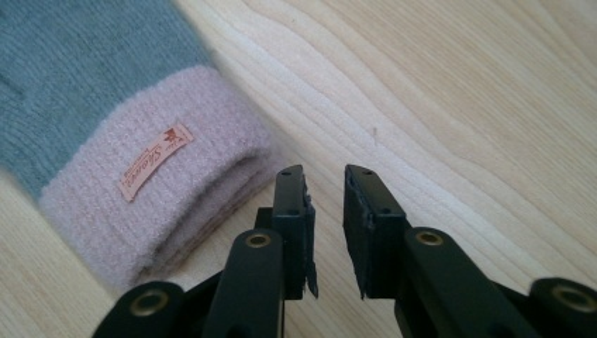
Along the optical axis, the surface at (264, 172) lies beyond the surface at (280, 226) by 2.3 inches.
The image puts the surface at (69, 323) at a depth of 5.0 inches.
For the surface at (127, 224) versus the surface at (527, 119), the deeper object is the surface at (527, 119).
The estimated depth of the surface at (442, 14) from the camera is 6.9 inches.
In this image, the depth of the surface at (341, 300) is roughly 5.4 inches.
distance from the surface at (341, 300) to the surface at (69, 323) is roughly 4.6 inches
